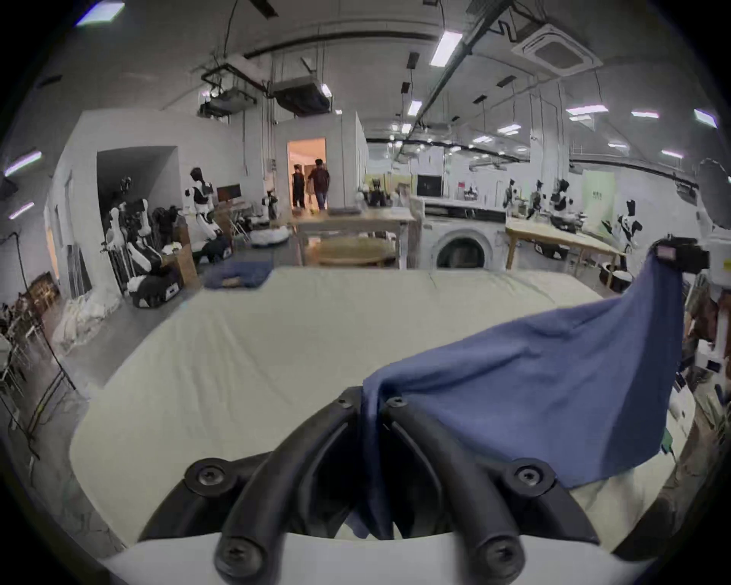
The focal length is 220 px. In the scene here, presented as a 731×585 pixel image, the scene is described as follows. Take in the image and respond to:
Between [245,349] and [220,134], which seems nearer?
[245,349]

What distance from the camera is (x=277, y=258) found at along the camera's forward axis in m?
2.907

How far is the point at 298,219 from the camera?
4.478 ft

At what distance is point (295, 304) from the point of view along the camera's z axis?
670mm

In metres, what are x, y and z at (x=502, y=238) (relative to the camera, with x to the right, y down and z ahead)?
(0.904, -0.362, 1.224)

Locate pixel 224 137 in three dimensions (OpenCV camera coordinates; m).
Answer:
(-3.492, -3.837, 3.650)

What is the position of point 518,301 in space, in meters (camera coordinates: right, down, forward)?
(0.564, 0.030, 0.677)

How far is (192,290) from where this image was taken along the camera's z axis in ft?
6.683

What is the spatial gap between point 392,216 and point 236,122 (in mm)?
5880

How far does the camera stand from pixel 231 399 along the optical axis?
1.120 ft

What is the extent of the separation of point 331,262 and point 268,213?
7.907 ft

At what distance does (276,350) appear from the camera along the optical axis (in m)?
0.481

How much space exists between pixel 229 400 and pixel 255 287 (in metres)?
0.518

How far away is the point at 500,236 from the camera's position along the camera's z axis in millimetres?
1221

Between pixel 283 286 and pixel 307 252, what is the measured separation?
35.85 inches

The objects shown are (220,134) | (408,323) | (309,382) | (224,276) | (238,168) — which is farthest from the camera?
(238,168)

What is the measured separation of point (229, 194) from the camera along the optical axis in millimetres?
3987

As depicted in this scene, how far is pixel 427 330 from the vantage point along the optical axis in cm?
55.7

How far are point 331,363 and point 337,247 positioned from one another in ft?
4.636

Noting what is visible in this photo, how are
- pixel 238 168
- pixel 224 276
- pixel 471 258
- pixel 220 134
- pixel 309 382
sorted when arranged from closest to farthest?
pixel 309 382
pixel 224 276
pixel 471 258
pixel 220 134
pixel 238 168

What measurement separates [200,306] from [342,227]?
3.146ft

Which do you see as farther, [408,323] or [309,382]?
[408,323]

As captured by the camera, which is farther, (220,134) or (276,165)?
(276,165)
